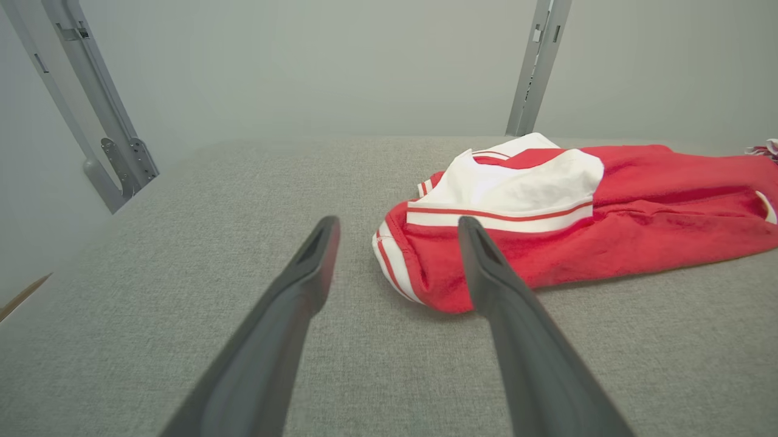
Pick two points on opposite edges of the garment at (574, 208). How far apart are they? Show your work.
Physical size ≈ 11.1 cm
Edges: (563, 148), (589, 280)
Size in pixels = sqrt((589 - 563)^2 + (280 - 148)^2) = 135 px
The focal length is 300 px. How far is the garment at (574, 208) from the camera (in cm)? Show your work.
Depth = focal length * physical size / size in pixels = 300 * 11.1 / 135 = 24.7 cm
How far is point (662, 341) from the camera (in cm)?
19.0
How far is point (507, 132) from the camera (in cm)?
78.9
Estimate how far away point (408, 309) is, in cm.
20.7
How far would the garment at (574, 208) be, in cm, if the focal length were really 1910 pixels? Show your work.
Depth = focal length * physical size / size in pixels = 1910 * 11.1 / 135 = 157.0 cm
